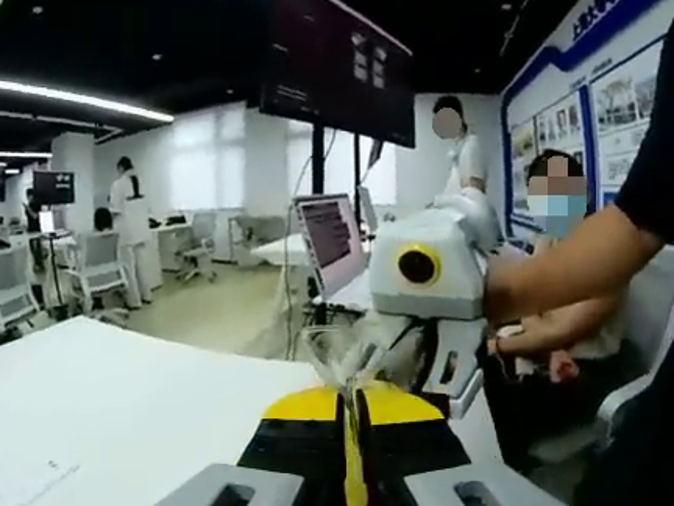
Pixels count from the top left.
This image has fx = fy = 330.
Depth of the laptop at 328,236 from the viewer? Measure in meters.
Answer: Roughly 0.85 m.
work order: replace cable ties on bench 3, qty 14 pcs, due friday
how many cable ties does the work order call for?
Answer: 14 pcs
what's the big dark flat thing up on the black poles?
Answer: it's a large display screen on a stand.
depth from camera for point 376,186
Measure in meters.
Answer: Roughly 4.70 m.
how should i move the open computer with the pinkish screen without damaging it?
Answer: close the lid gently, unplug any cables and carry it from underneath with both hands.
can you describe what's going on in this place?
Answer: it looks like an open office or lab with white tables, chairs and computers. a few people are around, and someone's arm reaches in from the right to hold a pale device with a round yellow-rimmed part. there are posters along the wall on the right.
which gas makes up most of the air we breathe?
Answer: nitrogen
